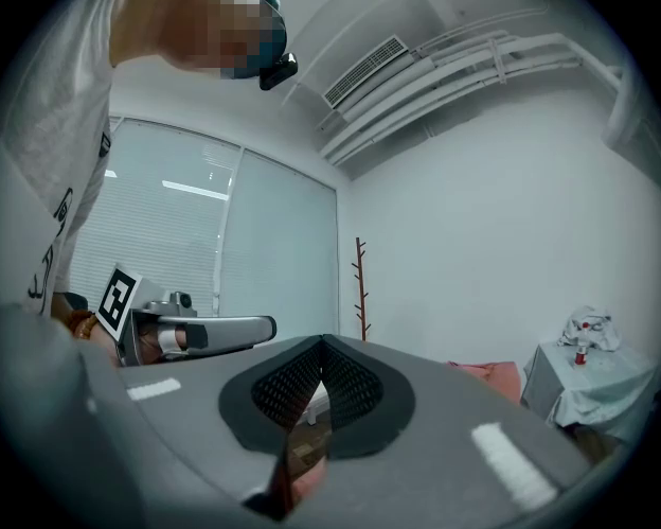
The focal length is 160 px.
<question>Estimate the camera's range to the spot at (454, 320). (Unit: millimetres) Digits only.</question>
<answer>1094</answer>
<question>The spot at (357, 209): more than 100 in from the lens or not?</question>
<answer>no</answer>
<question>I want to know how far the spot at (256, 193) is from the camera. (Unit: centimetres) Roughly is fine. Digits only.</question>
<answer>121</answer>
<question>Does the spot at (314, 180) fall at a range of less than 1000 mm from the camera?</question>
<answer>no</answer>
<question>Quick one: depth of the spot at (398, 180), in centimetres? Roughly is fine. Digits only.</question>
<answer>158</answer>
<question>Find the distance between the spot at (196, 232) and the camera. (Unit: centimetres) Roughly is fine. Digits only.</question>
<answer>89</answer>
